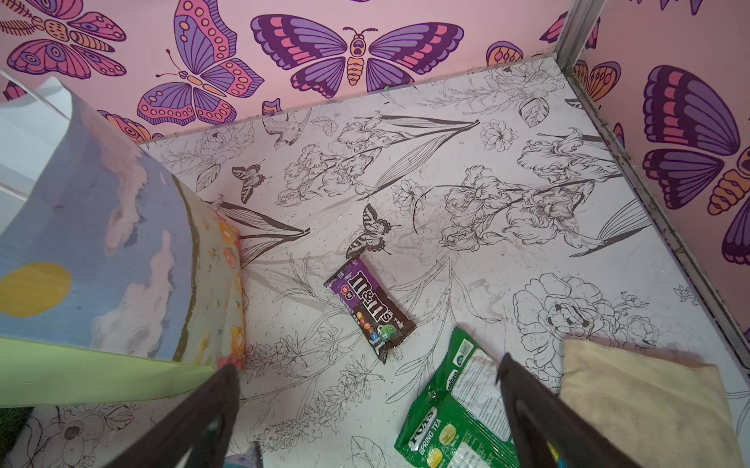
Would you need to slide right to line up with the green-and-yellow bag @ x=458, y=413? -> Yes.
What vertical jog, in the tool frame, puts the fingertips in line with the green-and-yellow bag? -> For the arm to point straight at the green-and-yellow bag, its up/down shift in the gripper's own frame is 0.182 m down.
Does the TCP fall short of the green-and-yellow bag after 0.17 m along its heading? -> No.
